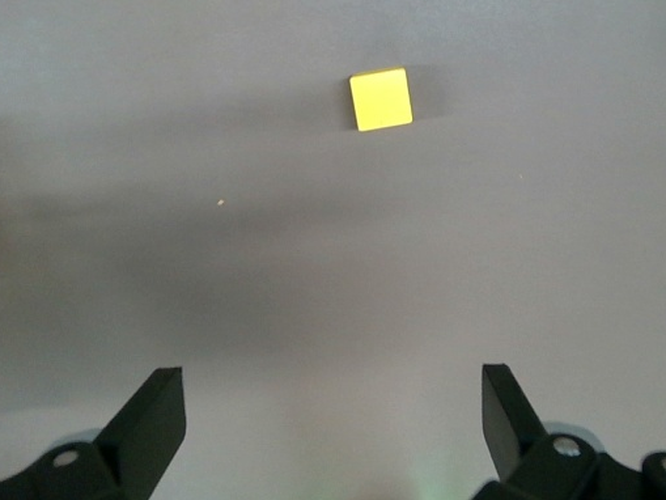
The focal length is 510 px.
Question: How far past the fingertips, in the pointing direction, is the yellow block at 380,90?
Options: 14 centimeters | 7 centimeters | 31 centimeters
Answer: 31 centimeters

Question: Which way should the end effector shift to line up with the yellow block at 380,90, left or right?
Options: left | right
Answer: right

